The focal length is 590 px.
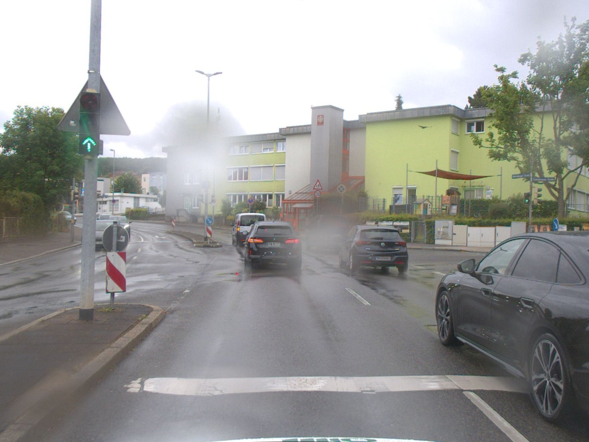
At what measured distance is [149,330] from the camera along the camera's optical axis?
8033 millimetres

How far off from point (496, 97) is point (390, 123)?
22.7 m

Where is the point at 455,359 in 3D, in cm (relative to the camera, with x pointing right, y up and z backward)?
(181, -149, -669)

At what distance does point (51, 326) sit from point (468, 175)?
4069cm

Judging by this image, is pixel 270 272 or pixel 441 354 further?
pixel 270 272

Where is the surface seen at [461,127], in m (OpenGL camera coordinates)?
(15.73, 8.35, -55.82)

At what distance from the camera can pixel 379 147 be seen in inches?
2280

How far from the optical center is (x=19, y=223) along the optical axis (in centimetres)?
3407

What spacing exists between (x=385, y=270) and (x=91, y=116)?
11496 millimetres

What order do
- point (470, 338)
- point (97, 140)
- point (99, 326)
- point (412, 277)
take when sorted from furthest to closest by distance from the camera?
point (412, 277), point (99, 326), point (97, 140), point (470, 338)

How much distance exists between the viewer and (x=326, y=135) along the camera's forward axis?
59.7 m

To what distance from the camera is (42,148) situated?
39.1 metres

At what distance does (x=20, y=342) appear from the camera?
22.3 ft

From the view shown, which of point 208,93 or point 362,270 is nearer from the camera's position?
point 362,270

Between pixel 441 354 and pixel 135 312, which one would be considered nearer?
pixel 441 354

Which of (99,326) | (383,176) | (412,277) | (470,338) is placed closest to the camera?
(470,338)

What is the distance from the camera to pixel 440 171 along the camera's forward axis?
44.2 m

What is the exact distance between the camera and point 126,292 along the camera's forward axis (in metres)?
9.23

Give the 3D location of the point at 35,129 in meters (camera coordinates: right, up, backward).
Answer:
(-16.71, 5.63, -38.52)

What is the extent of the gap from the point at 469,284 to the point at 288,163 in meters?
61.5

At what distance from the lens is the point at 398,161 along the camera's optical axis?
56.6 m

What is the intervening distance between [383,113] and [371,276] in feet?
136

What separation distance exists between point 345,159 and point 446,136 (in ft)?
39.8
